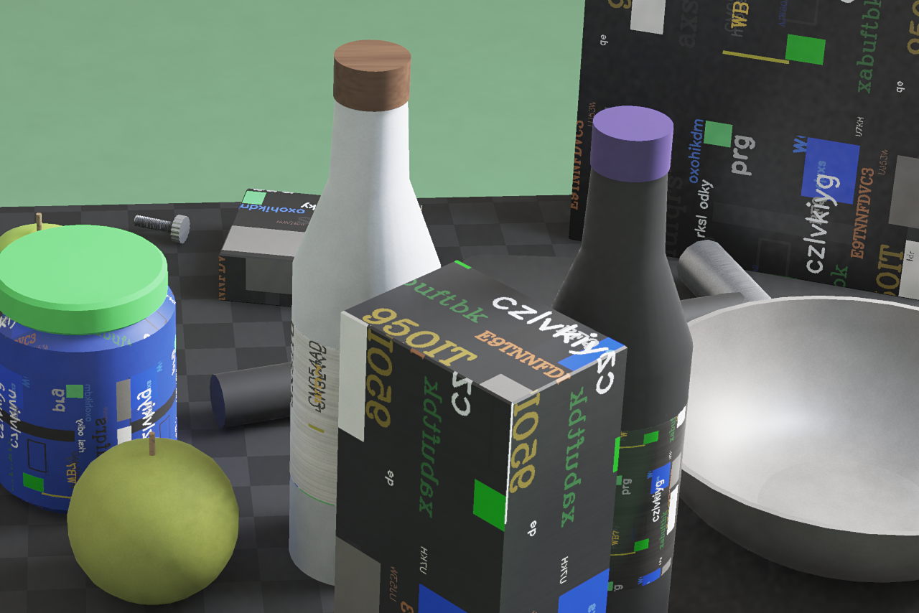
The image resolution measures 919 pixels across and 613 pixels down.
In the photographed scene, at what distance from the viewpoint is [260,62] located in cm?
364.3

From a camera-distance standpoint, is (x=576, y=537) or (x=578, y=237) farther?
(x=578, y=237)

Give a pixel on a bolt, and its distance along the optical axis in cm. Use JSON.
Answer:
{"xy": [173, 227], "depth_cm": 139.2}

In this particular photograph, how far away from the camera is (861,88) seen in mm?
1333

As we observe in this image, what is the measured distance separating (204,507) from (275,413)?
0.150 m

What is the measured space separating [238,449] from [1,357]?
0.429ft

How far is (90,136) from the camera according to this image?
3427 millimetres

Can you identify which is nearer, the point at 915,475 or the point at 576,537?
the point at 576,537

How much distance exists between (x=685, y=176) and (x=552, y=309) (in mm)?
388

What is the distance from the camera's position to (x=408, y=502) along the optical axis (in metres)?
1.012

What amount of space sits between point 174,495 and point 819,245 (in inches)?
16.83

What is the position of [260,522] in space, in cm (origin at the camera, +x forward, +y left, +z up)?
(118.2, 8.7, -9.4)

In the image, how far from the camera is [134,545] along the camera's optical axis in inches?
42.82

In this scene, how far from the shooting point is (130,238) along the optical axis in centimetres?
118.0

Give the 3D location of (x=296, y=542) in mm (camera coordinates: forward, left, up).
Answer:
(1149, 69, -100)

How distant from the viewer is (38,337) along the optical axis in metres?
1.137

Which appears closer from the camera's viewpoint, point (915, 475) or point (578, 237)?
point (915, 475)

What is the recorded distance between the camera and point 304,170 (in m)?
3.369
